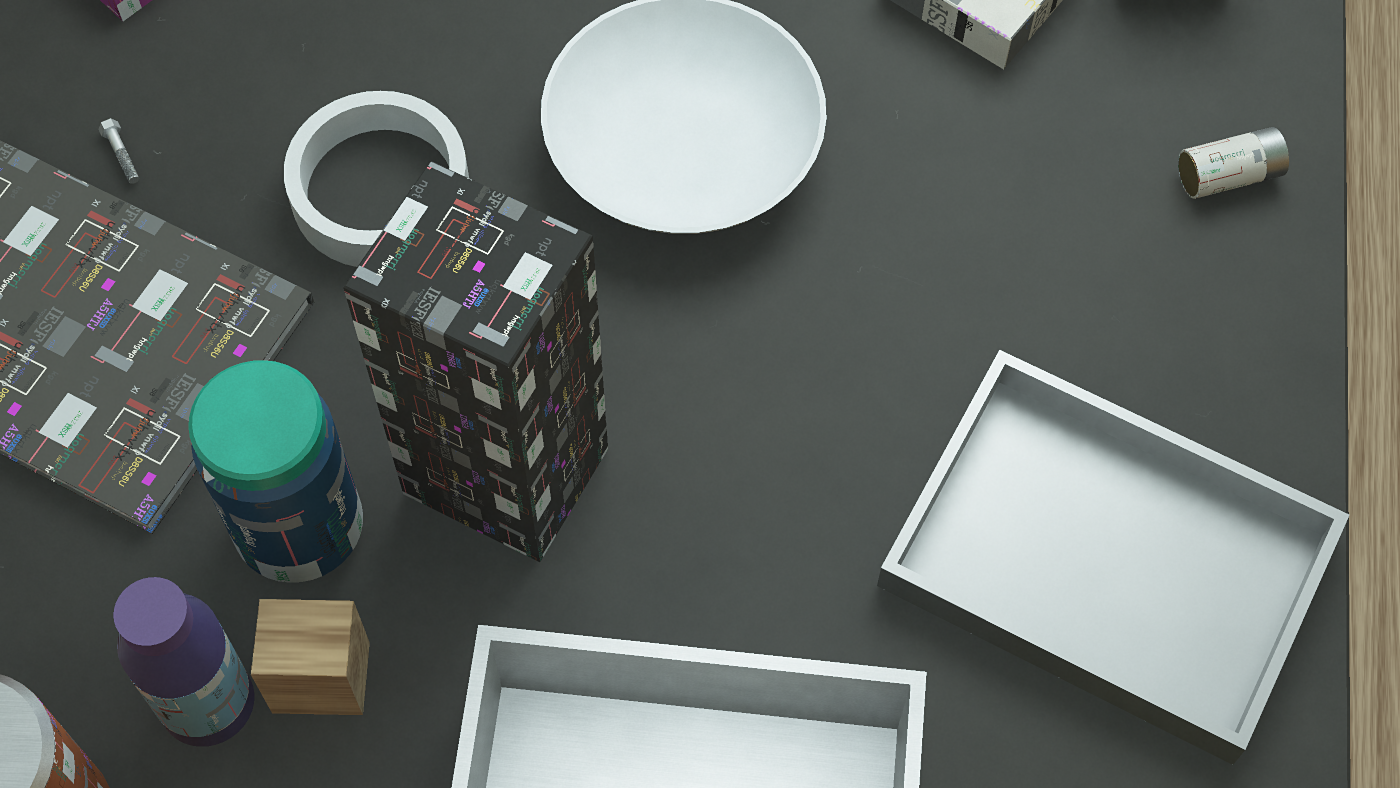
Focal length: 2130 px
The point at (229, 5) and the block @ (310, 656) differ in depth, and the closer of them is the block @ (310, 656).
In this image, the depth of the bowl @ (683, 114) is roughly 112 cm.
Looking through the camera, the bottle @ (182, 662) is about 89 cm away.
Relative to the camera, the battery @ (1233, 162) sits at a depth of 109 cm.
